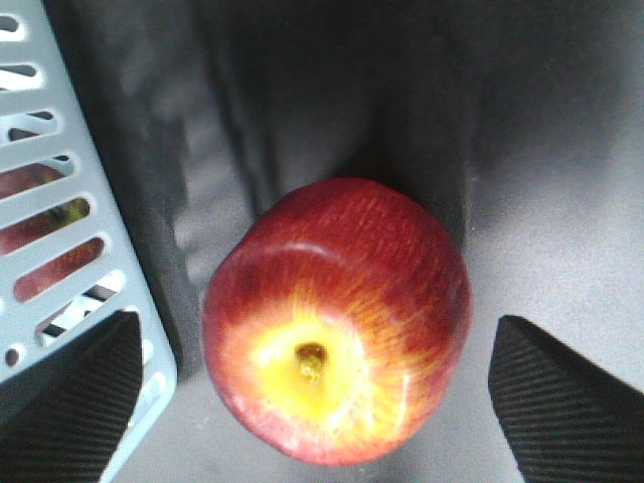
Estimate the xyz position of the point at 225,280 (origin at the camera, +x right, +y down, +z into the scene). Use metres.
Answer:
(-0.026, 0.012, 0.133)

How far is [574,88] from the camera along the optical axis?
0.151 meters

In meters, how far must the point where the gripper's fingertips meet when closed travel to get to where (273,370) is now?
0.020

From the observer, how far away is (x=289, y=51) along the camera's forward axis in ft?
0.570

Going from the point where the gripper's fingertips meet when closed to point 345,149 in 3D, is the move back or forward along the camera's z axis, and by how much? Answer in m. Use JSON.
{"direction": "forward", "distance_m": 0.059}

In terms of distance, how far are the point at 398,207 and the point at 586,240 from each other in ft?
0.239

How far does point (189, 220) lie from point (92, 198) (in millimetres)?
38

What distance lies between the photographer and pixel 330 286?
0.119 metres

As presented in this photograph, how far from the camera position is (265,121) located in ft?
0.609

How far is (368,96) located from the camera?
171 mm

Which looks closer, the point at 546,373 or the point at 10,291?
the point at 546,373

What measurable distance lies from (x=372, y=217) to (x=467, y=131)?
2.30 inches

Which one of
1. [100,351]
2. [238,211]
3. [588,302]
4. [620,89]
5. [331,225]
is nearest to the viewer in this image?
[100,351]

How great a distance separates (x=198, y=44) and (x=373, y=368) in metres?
0.134

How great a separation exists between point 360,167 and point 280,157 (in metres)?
0.032

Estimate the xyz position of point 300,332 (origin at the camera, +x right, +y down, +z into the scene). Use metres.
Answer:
(-0.006, 0.025, 0.127)

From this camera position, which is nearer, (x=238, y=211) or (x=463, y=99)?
(x=463, y=99)

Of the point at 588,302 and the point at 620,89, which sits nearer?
the point at 620,89

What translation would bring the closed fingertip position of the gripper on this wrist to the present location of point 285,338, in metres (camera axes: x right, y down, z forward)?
(-0.010, -0.003, 0.009)

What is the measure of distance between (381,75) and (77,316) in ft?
0.607

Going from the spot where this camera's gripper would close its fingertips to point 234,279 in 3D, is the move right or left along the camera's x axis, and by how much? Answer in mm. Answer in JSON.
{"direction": "left", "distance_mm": 23}

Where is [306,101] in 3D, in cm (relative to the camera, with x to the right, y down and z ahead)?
(-0.6, -4.8, 17.8)

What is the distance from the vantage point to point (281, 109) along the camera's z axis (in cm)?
18.2

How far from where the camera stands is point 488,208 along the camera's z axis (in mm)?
172

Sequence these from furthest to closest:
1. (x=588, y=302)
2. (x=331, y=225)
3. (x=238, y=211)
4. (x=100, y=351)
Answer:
(x=238, y=211) → (x=588, y=302) → (x=331, y=225) → (x=100, y=351)

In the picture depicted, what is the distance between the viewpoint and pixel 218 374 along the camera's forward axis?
13.8 cm

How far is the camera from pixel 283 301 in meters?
0.123
